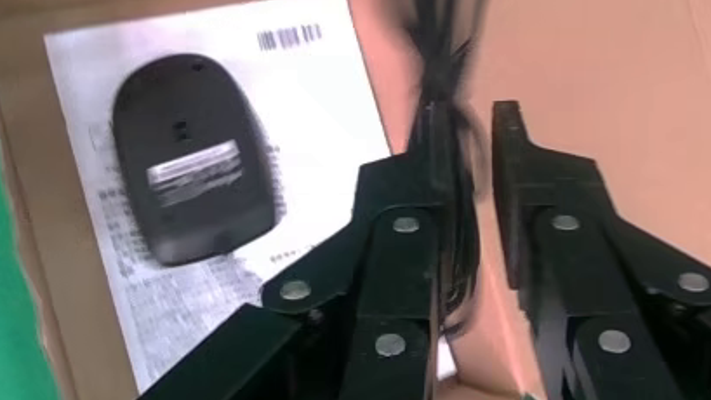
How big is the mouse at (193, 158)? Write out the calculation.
True span ≈ 9.1 cm
Edges: (166, 58), (219, 254)
Apparent span = √((219 - 166)² + (254 - 58)²) = 203 px
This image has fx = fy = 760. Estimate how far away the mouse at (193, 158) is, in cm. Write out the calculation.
Distance from the camera = focal length · true span / apparent span = 760 · 9.1 / 203 = 34.1 cm
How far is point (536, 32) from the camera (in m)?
0.380
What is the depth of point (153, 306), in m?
0.322
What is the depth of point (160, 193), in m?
0.315
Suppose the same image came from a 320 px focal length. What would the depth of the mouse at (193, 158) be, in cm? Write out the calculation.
Distance from the camera = focal length · true span / apparent span = 320 · 9.1 / 203 = 14.3 cm
